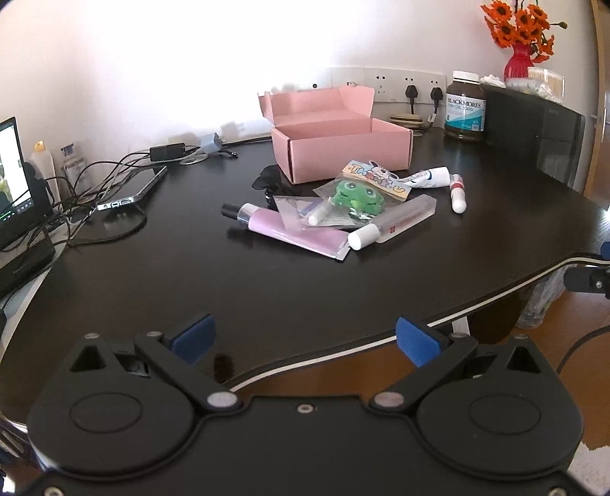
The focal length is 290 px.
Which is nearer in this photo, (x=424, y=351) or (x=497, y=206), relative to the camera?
(x=424, y=351)

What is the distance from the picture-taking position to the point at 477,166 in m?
0.396

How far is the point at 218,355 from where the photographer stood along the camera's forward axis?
6.01 inches

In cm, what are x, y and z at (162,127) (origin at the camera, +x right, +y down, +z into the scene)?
(-32.8, -27.8, 55.6)

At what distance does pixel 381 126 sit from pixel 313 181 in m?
0.168

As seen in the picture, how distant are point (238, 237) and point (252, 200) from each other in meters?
0.080

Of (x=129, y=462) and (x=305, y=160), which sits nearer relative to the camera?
(x=129, y=462)

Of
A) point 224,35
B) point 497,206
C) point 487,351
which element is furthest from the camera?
point 224,35

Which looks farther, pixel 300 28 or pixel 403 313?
pixel 300 28

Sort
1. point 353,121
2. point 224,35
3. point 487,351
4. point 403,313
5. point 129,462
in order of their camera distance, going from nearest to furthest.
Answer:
point 129,462, point 487,351, point 403,313, point 353,121, point 224,35

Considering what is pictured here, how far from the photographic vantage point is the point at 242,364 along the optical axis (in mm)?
147

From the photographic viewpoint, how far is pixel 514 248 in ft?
0.699

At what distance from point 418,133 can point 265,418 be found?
2.208 ft

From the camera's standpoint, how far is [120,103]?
49.3 cm

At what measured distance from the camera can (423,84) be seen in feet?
2.040

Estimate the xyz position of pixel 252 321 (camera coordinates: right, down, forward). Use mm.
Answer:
(-33, 46, 174)

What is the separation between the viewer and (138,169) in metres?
0.519

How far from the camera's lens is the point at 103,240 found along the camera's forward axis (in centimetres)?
27.3

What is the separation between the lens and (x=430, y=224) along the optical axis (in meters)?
0.255

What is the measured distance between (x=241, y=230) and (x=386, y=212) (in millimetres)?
136

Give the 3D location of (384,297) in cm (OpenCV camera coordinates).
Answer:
(5.3, 3.2, 18.3)

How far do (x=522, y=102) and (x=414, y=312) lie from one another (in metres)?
0.593

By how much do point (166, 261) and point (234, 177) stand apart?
201 mm
